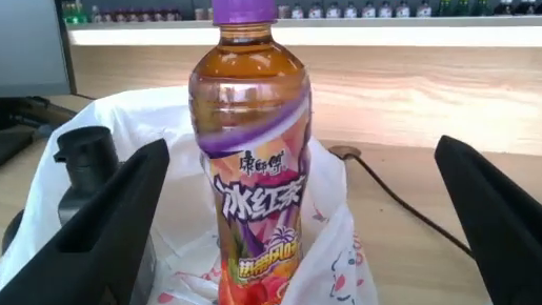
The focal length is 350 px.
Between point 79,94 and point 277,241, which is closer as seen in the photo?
point 277,241

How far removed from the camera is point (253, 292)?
204 millimetres

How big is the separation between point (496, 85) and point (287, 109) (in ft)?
1.412

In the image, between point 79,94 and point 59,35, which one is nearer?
point 59,35

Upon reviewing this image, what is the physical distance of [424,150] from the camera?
0.510 m

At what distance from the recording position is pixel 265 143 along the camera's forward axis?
161 millimetres

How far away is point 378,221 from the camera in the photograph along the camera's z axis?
362mm

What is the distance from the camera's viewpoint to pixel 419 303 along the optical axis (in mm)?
265

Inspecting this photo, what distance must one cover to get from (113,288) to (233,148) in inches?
3.65

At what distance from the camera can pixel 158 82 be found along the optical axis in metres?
0.567

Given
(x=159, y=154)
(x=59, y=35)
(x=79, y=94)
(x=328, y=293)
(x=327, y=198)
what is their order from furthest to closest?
1. (x=79, y=94)
2. (x=59, y=35)
3. (x=327, y=198)
4. (x=328, y=293)
5. (x=159, y=154)

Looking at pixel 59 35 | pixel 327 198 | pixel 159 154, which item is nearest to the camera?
pixel 159 154

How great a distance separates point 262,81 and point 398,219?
0.272m

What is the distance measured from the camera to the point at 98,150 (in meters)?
0.226

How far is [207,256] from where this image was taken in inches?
12.63

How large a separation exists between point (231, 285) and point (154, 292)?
0.348ft

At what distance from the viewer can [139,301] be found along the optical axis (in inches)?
10.26

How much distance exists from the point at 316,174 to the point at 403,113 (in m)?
0.269

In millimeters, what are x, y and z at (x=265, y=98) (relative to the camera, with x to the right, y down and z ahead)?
(-2, -24, 155)

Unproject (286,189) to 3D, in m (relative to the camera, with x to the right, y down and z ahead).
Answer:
(0.008, 0.019, 0.179)

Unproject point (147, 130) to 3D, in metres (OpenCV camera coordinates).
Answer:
(-0.122, -0.021, 0.348)

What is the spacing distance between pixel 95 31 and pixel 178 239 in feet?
1.014

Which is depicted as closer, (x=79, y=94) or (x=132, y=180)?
(x=132, y=180)
